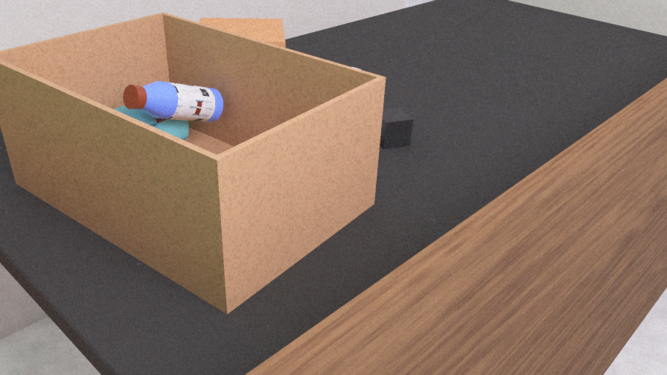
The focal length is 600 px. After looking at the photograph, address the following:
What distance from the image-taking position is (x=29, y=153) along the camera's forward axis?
2.326 ft

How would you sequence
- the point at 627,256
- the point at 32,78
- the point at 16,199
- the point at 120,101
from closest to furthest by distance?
the point at 32,78 → the point at 16,199 → the point at 120,101 → the point at 627,256

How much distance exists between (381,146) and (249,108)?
0.683ft

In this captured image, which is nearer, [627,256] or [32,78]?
[32,78]

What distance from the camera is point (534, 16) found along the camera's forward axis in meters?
1.59

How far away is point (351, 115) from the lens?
0.64 metres

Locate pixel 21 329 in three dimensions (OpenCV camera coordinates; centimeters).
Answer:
(-73.4, 33.5, 141.0)

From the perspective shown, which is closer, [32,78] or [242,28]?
[32,78]

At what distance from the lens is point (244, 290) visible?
59.2cm

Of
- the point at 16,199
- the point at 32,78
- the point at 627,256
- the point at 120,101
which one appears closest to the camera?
the point at 32,78

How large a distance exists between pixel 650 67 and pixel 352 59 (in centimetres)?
63.4

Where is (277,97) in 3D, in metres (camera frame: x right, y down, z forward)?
(-0.073, -0.117, 0.783)

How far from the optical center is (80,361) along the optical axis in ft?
4.38

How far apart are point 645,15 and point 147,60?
4.100ft

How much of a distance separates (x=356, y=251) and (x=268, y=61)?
0.899ft

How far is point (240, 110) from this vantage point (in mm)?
837

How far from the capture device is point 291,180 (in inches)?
23.35

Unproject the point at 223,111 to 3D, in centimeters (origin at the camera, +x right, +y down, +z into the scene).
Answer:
(-15.7, -10.9, 85.9)

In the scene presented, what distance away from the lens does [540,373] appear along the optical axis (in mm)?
850

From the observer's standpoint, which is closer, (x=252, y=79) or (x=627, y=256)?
(x=252, y=79)

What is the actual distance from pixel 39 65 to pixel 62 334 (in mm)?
876

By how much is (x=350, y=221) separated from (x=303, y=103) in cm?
16.2

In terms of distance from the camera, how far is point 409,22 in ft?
4.88
